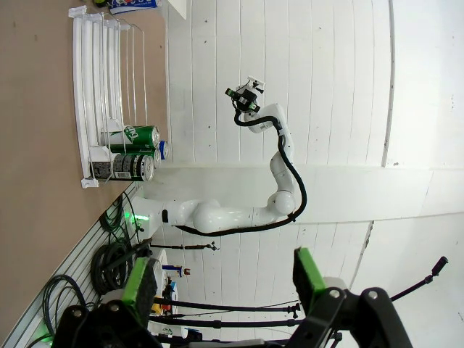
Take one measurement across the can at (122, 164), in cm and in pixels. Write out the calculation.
True size ≈ 5.3 cm
Endpoints: (122, 154), (122, 180)
Size in the image = 180 - 154 = 26 px
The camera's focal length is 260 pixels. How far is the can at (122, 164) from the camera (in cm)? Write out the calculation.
Depth = focal length × true size / size in the image = 260 × 5.3 / 26 = 53.0 cm
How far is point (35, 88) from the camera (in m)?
0.328
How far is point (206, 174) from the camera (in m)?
2.237
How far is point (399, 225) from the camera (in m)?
2.422
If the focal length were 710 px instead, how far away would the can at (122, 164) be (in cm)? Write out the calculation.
Depth = focal length × true size / size in the image = 710 × 5.3 / 26 = 144.7 cm
